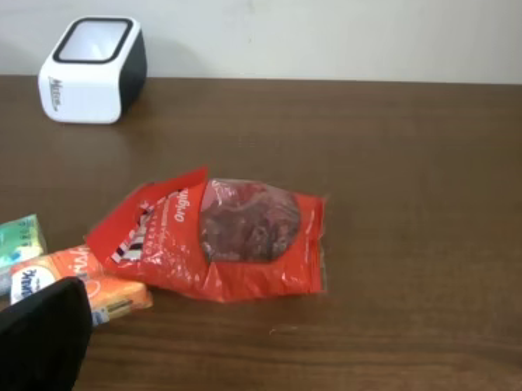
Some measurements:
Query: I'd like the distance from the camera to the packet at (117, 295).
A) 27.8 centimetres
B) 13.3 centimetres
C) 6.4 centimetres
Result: A)
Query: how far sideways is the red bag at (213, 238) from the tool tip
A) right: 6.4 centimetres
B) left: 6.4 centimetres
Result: B)
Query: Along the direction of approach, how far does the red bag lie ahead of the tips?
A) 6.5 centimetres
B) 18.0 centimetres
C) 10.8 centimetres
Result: B)
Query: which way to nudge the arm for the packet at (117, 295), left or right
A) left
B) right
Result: A)
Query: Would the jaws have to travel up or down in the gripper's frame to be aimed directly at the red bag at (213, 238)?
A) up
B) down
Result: B)
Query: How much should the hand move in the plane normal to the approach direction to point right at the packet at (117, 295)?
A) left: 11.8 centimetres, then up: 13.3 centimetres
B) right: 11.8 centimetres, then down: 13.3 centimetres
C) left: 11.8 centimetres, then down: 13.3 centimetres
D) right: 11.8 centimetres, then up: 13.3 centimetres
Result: C)
